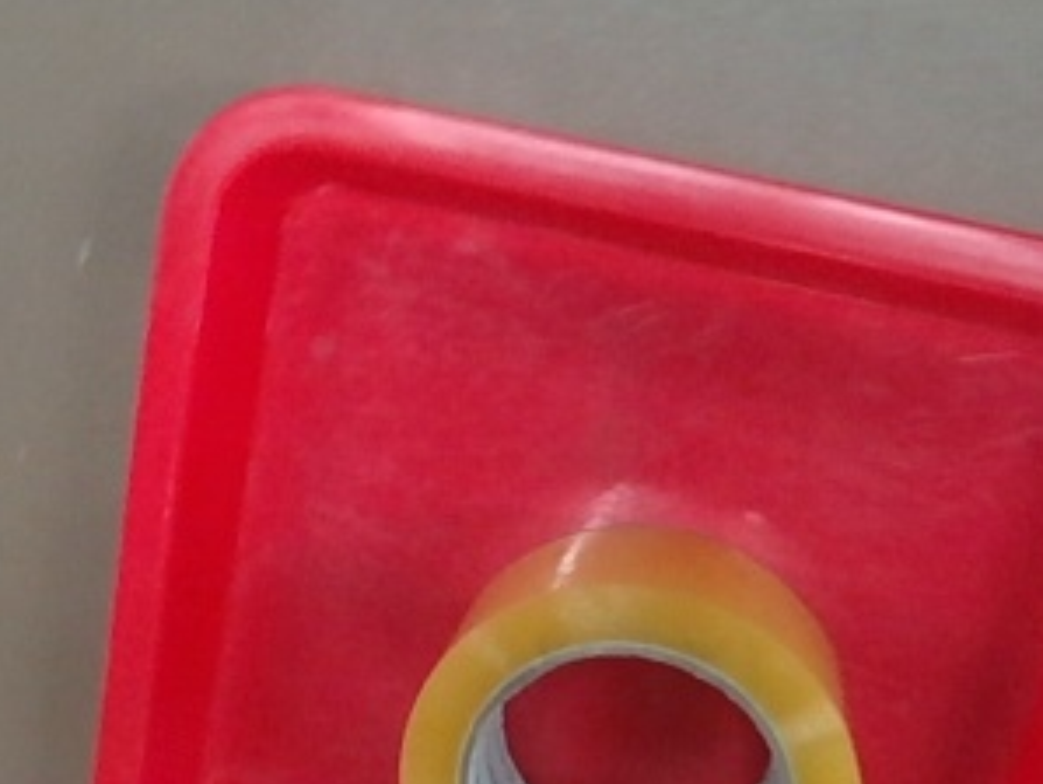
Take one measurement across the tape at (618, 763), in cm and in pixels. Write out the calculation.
Actual size: about 10.9 cm
Edge pixels: (400, 763), (855, 763)
Apparent size = 855 - 400 = 455 px
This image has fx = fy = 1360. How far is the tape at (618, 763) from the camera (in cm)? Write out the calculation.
Depth = focal length * actual size / apparent size = 1360 * 10.9 / 455 = 32.6 cm
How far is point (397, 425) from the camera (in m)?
0.366
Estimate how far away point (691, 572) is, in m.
0.328
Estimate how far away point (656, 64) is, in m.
0.327
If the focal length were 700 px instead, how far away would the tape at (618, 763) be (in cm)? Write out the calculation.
Depth = focal length * actual size / apparent size = 700 * 10.9 / 455 = 16.8 cm
